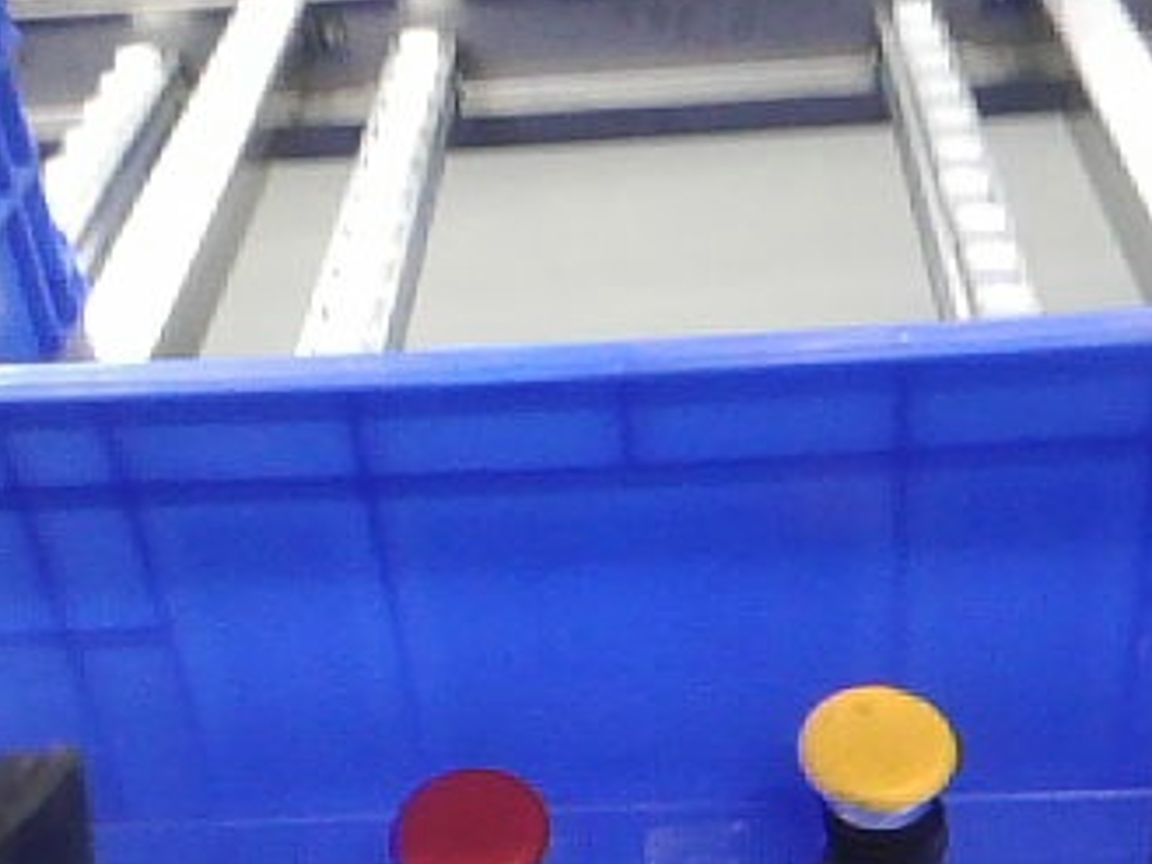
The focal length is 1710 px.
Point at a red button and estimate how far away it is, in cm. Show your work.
Pixel: (470, 837)
Opposite edges: (393, 837), (547, 837)
Apparent span = 547 - 393 = 154 px
Real span: about 3.7 cm
Distance from the camera = focal length * real span / apparent span = 1710 * 3.7 / 154 = 41.1 cm
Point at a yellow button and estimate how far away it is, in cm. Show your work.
Pixel: (873, 743)
Opposite edges: (800, 750), (957, 750)
Apparent span = 957 - 800 = 157 px
Real span: about 3.8 cm
Distance from the camera = focal length * real span / apparent span = 1710 * 3.8 / 157 = 41.4 cm
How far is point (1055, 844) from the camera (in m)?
0.485
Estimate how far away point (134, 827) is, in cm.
51.7
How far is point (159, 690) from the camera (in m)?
0.488
